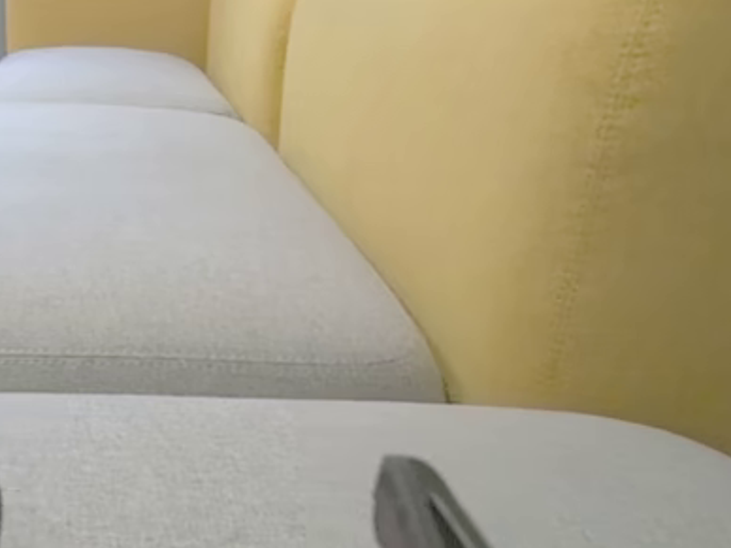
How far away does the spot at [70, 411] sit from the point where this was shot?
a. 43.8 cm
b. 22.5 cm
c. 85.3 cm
a.
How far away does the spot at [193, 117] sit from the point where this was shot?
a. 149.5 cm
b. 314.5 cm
a.
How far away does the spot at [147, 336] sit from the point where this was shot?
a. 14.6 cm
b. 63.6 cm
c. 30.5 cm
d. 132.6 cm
b.
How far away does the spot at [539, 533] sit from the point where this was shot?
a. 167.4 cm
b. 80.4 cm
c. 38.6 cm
c.
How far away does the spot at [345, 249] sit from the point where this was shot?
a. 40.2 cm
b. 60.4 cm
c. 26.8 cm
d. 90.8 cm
d.
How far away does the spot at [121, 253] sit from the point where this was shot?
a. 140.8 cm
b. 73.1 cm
b.
